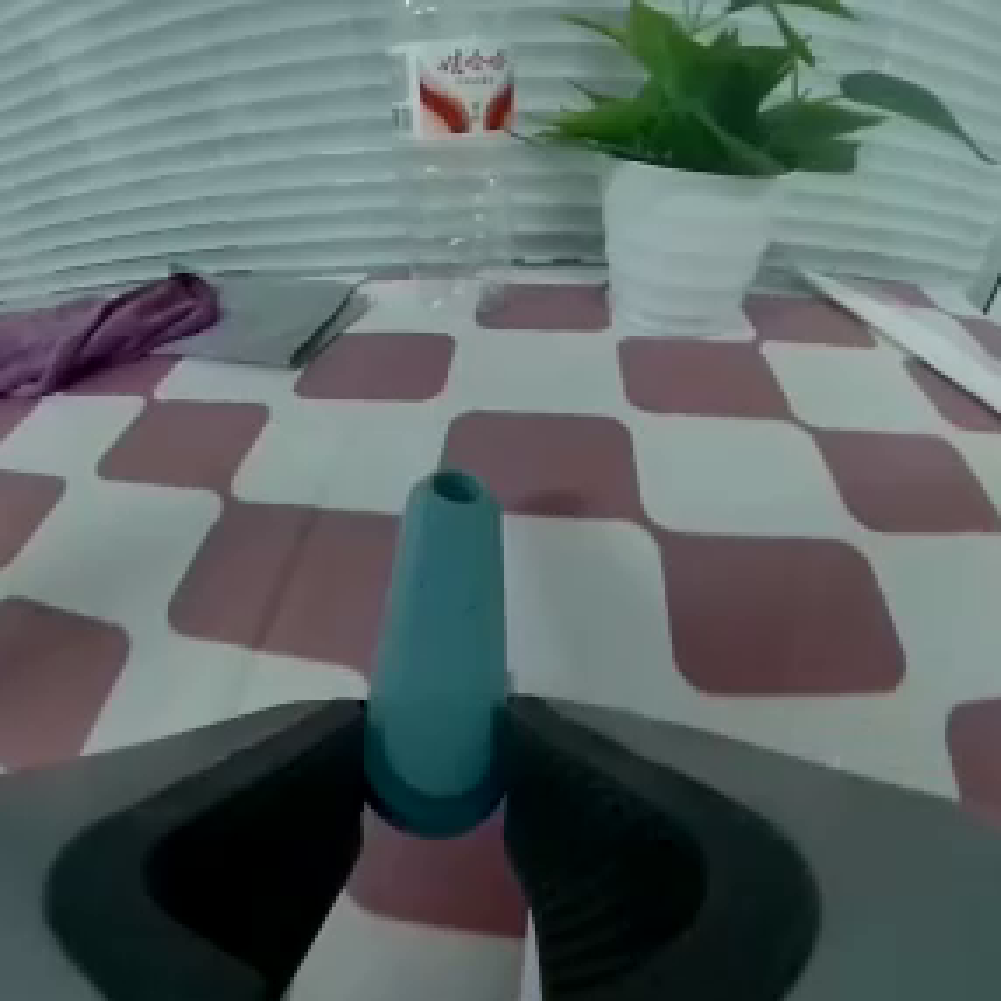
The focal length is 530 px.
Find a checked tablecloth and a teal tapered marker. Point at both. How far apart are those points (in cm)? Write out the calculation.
Checked tablecloth: pixel (799, 603), depth ≈ 16.1 cm
Teal tapered marker: pixel (446, 603), depth ≈ 11.7 cm
Offset across the image ≈ 12.6 cm
Depth offset = 16.1 - 11.7 = 4.4 cm
Distance = √(offset across the image² + depth offset²) = √(12.6² + 4.4²) = 13.3 cm
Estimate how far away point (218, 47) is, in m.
0.315
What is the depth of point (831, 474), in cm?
20.3
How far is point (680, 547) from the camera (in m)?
0.185
